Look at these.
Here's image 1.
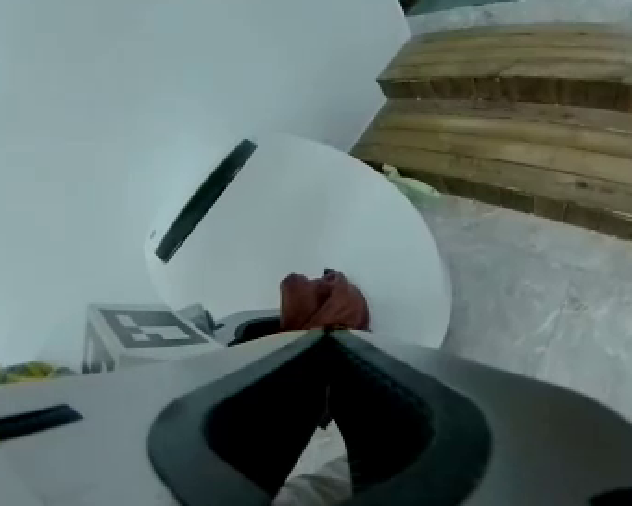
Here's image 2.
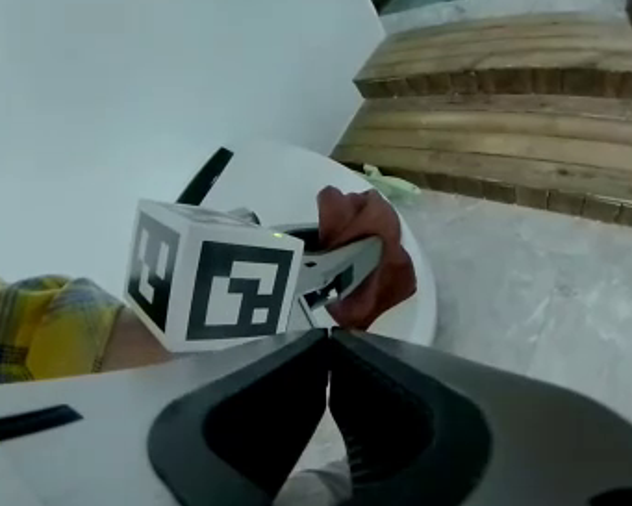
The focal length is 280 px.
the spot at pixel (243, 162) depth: 51.3 cm
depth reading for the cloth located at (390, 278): 27.6 cm
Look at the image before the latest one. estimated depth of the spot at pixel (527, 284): 58.6 cm
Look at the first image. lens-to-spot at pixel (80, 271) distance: 62.1 cm
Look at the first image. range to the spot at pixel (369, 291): 32.5 cm
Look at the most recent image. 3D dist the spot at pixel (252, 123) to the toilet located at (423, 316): 73.7 cm
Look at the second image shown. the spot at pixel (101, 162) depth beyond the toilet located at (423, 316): 26.8 cm
